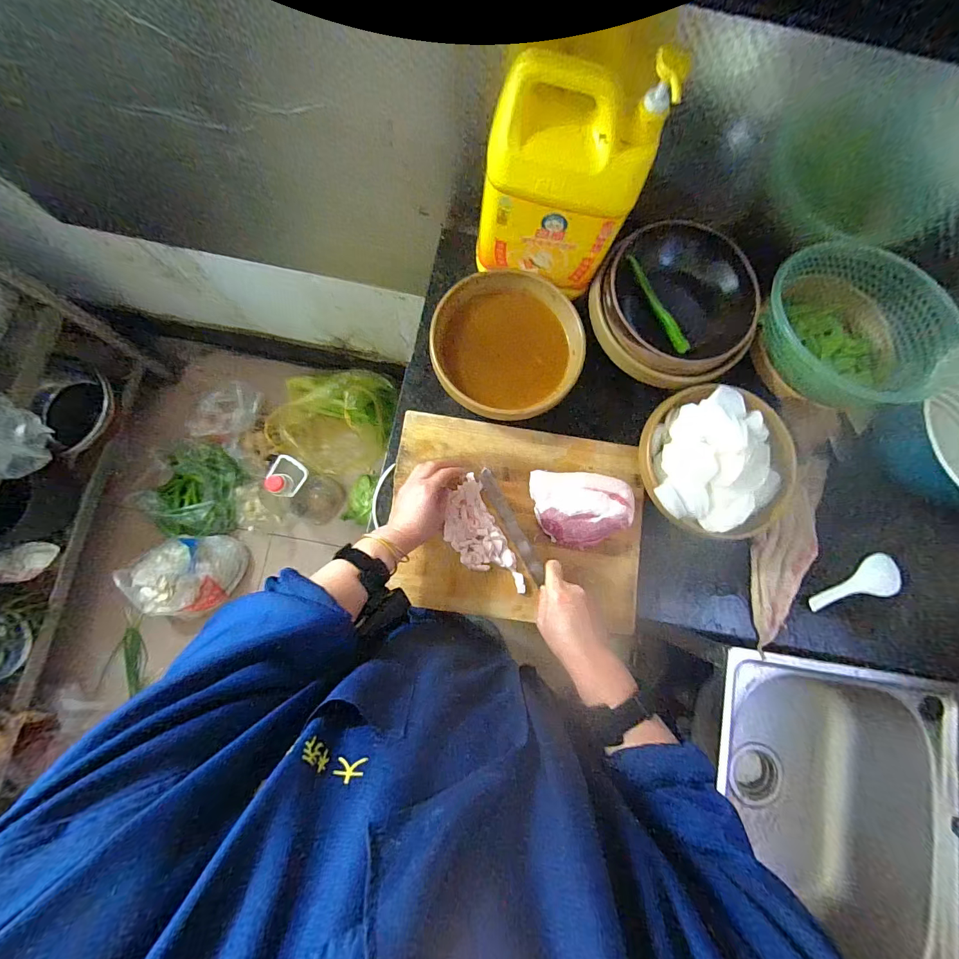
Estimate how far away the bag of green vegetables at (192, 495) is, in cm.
126.5
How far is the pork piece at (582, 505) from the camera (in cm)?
58.9
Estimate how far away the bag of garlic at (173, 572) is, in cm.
118.2
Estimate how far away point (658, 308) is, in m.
0.61
